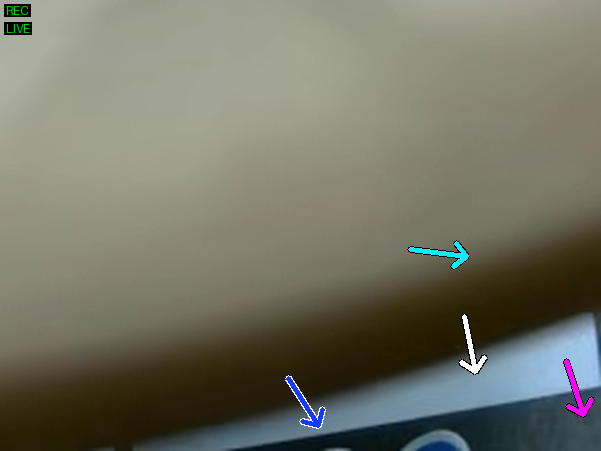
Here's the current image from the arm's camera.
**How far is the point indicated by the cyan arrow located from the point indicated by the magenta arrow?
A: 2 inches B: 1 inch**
B

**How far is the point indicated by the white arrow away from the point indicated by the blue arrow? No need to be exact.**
1 inch

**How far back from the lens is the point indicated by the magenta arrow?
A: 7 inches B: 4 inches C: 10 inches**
B

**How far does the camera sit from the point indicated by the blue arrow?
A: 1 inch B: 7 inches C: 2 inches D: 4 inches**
D

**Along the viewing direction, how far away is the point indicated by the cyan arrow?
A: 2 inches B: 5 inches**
B

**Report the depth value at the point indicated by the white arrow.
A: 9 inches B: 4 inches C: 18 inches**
B

